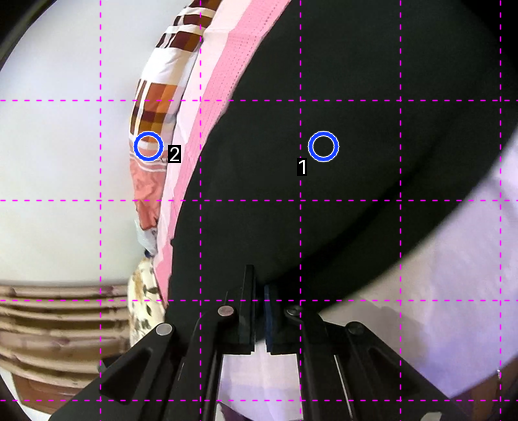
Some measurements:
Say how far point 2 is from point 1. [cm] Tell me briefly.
About 53.2 cm, straight-line.
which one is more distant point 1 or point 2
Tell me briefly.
I think point 2.
